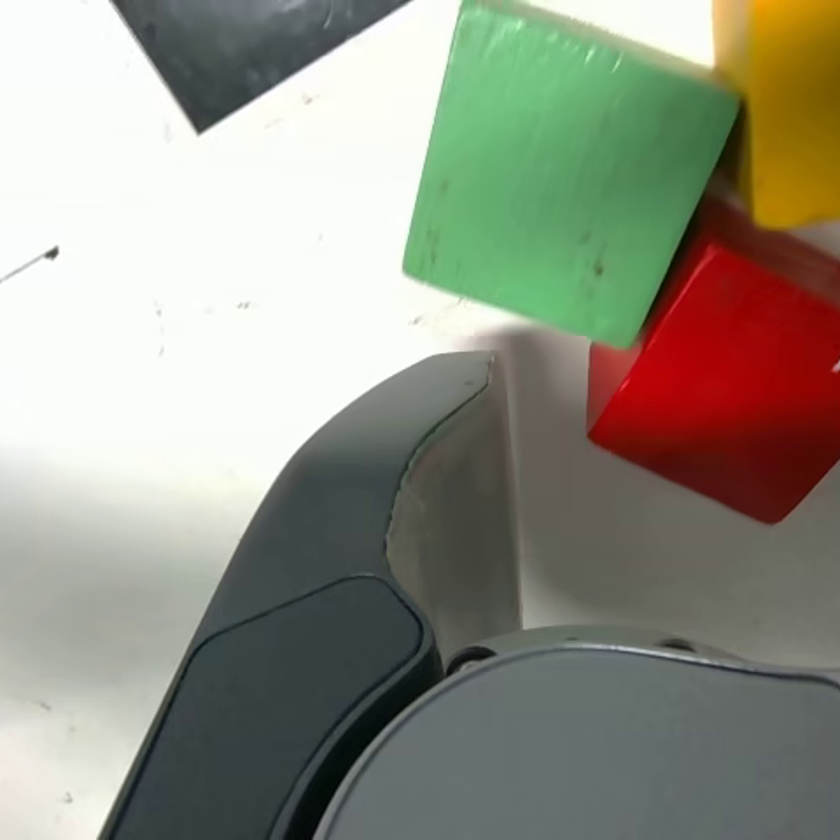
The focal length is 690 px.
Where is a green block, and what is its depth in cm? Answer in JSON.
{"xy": [578, 140], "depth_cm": 9.8}
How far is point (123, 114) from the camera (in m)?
0.142
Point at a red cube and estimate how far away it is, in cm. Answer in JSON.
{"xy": [769, 357], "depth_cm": 10.5}
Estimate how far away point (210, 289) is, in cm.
16.2
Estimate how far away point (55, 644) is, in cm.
25.3
